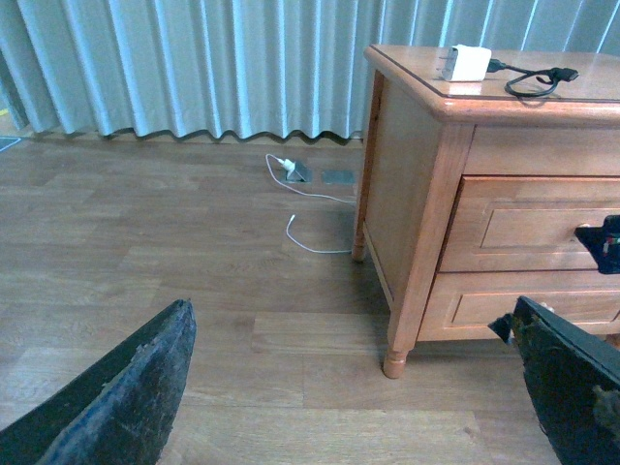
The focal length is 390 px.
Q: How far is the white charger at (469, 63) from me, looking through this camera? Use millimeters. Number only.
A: 449
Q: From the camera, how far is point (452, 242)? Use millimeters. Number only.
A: 520
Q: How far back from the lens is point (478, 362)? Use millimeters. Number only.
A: 746
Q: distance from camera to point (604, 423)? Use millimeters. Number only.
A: 71
